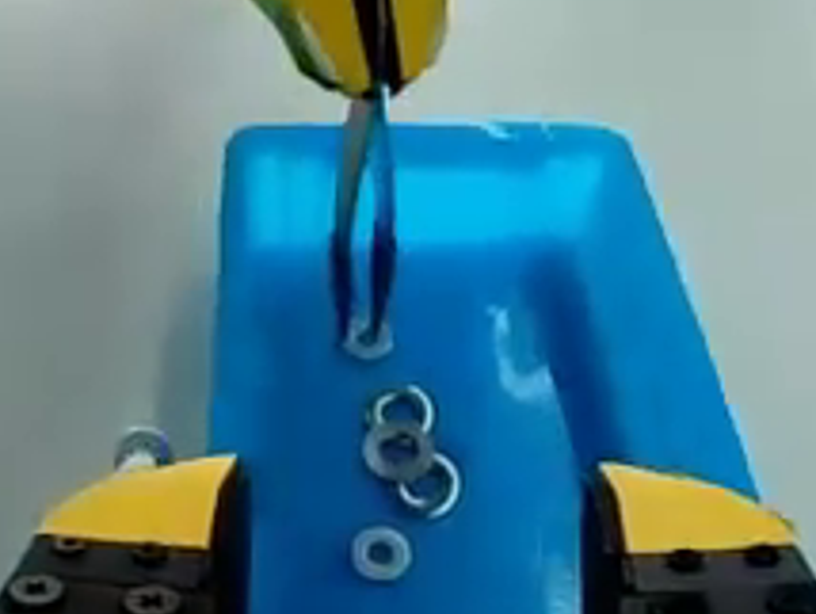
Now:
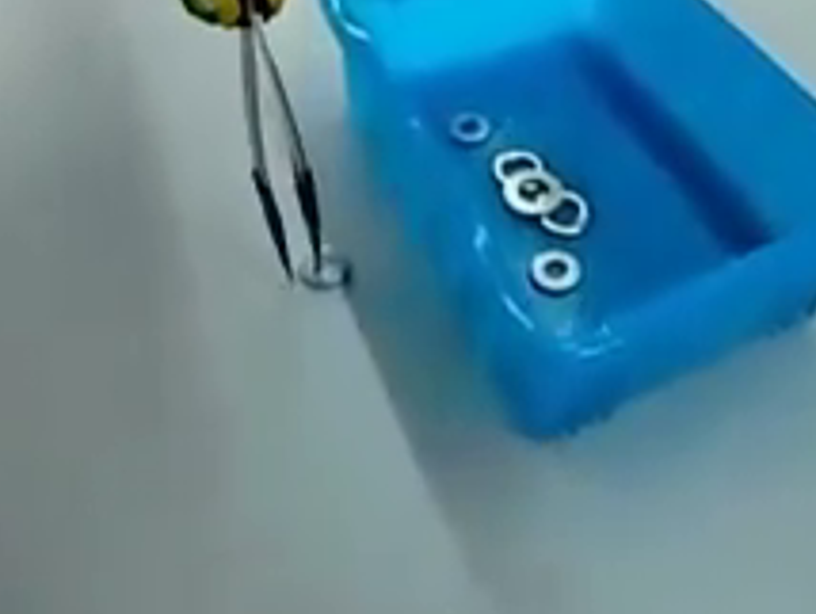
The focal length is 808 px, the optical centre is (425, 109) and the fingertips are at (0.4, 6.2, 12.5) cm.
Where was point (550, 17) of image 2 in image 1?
[525, 223]
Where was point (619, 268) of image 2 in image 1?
[457, 571]
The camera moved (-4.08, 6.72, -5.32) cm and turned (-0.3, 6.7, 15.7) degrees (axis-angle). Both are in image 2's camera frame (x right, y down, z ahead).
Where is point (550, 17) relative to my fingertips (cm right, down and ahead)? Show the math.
In image 1: (525, 223)
Lens distortion: small
With the camera's turn undone = (525, 223) rotated by (0.3, -6.7, -15.7) degrees = (457, 199)
Parallax in y = 199 - 17 = 182 px
Pixels from centre = 199 - 109 = 90 px
Depth = (focal length * move down - pixels from centre * move ahead) / parallax = (808 * 6.72 - 90 * (-5.32)) / 182 = (5429.76 - (-478.8)) / 182 = 5908.56 / 182 = 32.5 cm
Right of the camera = (x - centre x) * depth / focal length = (550 - 425) * 32.5 / 808 = 5.0 cm
Down from the camera = (y - centre y) * depth / focal length = (17 - 109) * 32.5 / 808 = -3.7 cm
Offset = (right, down, depth) - fingertips = (5.0, -3.7, 32.5) - (0.4, 6.2, 12.5) = (4.6, -9.9, 20.0) cm
Is that point where the fingertips would close? no
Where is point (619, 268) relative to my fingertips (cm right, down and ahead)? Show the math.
In image 1: (457, 571)
Lens distortion: too large to triangulate
Estimated depth ≈ 24.4 cm
Right of the camera ≈ 6.1 cm
Down from the camera ≈ 5.0 cm
Offset = (right, down, depth) - fingertips = (6.1, 5.0, 24.4) - (0.4, 6.2, 12.5) = (5.7, -1.2, 11.9) cm
Is that point where the fingertips would close? no
